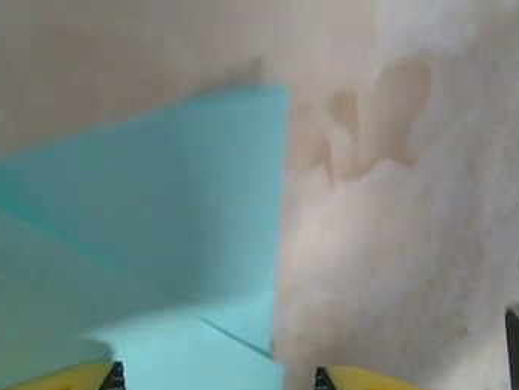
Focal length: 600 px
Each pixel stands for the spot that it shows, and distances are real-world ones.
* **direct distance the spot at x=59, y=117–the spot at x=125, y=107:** 10 mm
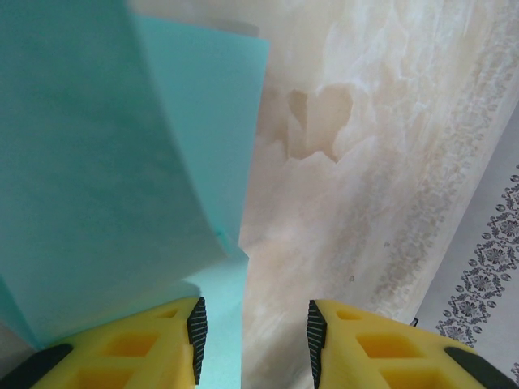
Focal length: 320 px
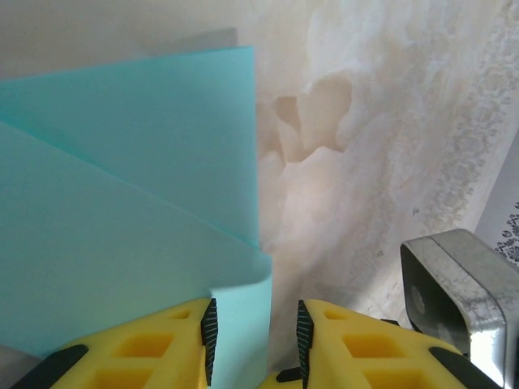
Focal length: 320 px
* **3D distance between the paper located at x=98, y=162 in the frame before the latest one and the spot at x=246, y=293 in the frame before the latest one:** 75 mm
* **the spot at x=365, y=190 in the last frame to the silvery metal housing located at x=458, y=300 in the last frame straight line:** 70 mm
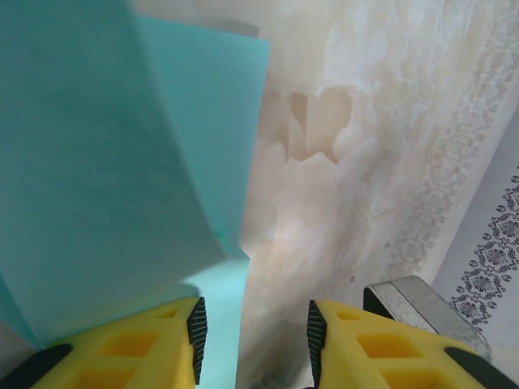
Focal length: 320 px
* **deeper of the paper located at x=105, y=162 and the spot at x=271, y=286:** The spot at x=271, y=286
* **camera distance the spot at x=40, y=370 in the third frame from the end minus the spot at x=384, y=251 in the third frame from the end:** -187 mm
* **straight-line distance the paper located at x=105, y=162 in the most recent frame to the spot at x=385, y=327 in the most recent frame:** 69 mm
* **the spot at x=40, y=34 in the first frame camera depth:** 65 mm
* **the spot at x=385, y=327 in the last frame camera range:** 72 mm
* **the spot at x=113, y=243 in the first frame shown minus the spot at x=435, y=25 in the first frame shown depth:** -48 mm
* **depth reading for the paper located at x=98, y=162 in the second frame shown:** 57 mm
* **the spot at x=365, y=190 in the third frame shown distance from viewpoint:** 148 mm
